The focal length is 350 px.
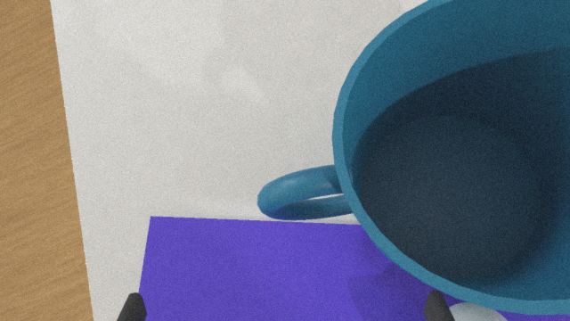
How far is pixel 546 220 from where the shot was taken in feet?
0.507

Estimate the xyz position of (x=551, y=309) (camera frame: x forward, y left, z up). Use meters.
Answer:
(0.078, -0.059, -0.033)

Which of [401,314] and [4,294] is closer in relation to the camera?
[401,314]

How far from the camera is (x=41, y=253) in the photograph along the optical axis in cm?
127.5

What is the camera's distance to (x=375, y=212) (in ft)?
0.604

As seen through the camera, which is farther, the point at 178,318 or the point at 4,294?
the point at 4,294

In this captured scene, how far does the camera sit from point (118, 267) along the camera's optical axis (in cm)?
22.3

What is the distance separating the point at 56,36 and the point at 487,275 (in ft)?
1.149

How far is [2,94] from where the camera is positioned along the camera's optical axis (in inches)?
61.05

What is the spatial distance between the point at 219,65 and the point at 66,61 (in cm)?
13.8

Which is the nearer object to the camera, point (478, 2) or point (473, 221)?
point (478, 2)

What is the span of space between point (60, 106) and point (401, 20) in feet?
5.419

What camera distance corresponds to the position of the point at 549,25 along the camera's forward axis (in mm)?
106

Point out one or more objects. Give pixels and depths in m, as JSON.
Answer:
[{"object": "mug", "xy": [456, 152], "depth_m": 0.181}]

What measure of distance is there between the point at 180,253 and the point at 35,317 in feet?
4.494

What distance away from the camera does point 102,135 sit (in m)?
0.254

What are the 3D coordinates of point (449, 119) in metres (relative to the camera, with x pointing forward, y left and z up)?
(0.186, -0.087, 0.022)

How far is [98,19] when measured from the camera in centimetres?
28.6
